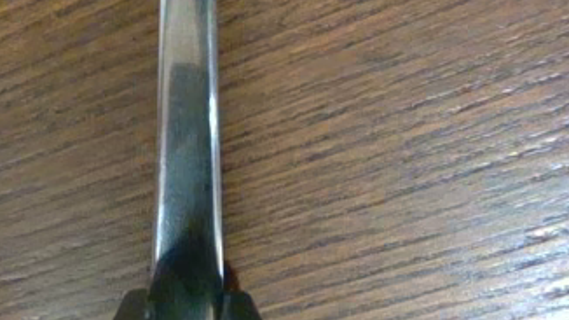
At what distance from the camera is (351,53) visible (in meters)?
0.086

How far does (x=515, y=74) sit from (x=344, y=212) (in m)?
0.032

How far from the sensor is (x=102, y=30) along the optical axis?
0.277 feet

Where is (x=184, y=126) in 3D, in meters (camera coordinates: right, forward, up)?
(-0.016, 0.086, 0.005)

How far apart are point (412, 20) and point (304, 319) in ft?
0.167

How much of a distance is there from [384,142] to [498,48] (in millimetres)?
21

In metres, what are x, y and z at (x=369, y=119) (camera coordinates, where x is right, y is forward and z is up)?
(0.012, 0.089, 0.006)

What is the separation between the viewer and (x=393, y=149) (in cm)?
9.0

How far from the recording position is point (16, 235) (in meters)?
0.094

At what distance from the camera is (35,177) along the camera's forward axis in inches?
3.58

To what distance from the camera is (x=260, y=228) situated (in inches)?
3.70

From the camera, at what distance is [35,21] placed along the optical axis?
0.274ft

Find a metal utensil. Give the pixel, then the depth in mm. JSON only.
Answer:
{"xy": [189, 62], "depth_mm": 84}

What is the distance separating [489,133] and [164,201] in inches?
1.97

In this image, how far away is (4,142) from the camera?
0.089m
